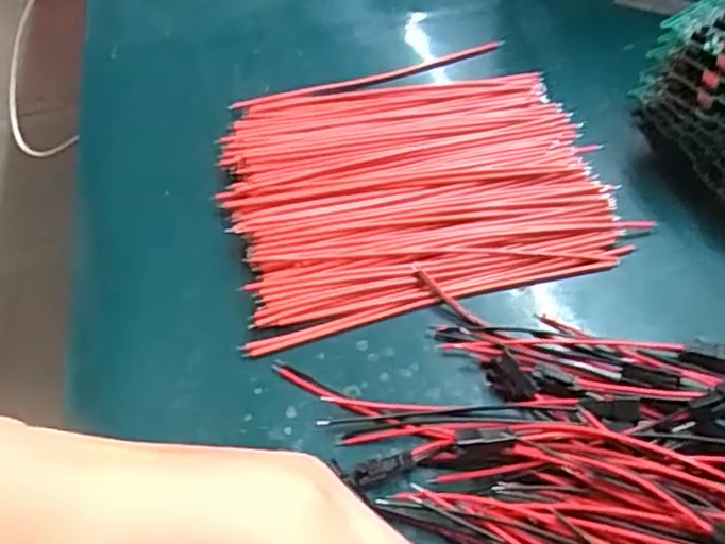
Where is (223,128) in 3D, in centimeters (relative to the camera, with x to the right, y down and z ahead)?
(-6.4, -6.6, 33.9)

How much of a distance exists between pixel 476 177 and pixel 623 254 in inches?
2.59

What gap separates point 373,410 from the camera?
0.813ft

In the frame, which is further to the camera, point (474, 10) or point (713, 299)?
point (474, 10)

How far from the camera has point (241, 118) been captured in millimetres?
341

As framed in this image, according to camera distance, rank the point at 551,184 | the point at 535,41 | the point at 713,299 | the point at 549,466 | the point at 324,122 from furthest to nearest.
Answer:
the point at 535,41 → the point at 324,122 → the point at 551,184 → the point at 713,299 → the point at 549,466

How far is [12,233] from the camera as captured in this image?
4.529 ft

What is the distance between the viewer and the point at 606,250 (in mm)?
288

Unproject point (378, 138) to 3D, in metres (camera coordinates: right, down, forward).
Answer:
(0.007, -0.059, 0.324)

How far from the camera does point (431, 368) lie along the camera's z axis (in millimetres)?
261

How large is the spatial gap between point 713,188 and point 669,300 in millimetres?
64

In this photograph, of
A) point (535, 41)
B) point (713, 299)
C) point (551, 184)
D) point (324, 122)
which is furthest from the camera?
point (535, 41)

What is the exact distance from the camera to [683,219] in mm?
302

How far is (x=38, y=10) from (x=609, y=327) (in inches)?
49.61

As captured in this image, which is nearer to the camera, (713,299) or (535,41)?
(713,299)

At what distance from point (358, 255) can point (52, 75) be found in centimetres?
120.4

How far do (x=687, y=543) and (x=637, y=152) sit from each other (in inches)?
7.15

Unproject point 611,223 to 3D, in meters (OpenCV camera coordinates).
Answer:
(0.099, -0.019, 0.294)

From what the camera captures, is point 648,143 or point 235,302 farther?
point 648,143

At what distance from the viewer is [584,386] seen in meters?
0.243

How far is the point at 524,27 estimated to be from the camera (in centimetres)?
38.9

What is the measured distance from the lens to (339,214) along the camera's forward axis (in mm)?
297

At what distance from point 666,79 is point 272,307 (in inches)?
7.28
